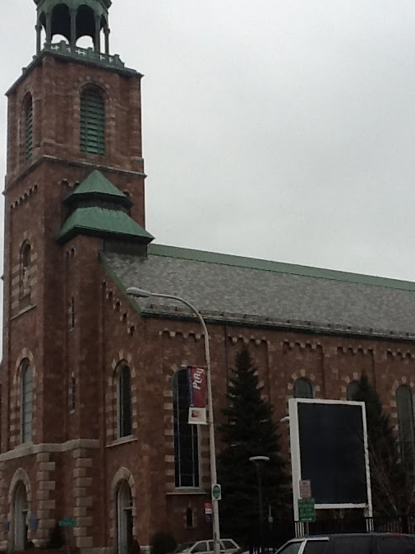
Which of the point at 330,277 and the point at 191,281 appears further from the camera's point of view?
the point at 330,277

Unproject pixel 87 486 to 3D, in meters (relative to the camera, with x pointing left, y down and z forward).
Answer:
(6.40, 11.13, 47.12)

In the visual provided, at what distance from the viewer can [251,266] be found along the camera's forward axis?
59.6m

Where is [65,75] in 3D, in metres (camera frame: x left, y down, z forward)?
(8.97, -12.70, 56.96)

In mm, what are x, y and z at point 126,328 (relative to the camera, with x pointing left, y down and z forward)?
(4364, 2738, 47721)

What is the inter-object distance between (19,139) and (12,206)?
4.43 meters

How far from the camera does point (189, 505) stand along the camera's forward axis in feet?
146

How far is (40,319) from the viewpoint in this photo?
2018 inches

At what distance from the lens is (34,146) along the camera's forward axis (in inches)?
2223

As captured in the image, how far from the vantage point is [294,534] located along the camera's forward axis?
28.2 m

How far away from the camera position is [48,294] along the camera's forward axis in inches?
2041

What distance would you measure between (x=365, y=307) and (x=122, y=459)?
69.1 feet

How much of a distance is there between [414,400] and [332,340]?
23.5 ft

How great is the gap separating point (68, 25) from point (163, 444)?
3040cm

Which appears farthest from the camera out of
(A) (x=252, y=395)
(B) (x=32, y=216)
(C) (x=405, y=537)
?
(B) (x=32, y=216)

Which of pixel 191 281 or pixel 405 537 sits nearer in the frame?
pixel 405 537

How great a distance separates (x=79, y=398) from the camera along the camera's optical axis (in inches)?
1921

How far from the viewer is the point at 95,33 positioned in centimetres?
5975

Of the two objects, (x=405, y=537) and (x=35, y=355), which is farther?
(x=35, y=355)

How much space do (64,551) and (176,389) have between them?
987 centimetres

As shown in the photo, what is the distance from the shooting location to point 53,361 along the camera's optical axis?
166 feet

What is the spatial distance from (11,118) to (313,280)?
23.2 meters

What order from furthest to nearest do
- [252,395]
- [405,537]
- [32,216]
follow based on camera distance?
[32,216], [252,395], [405,537]
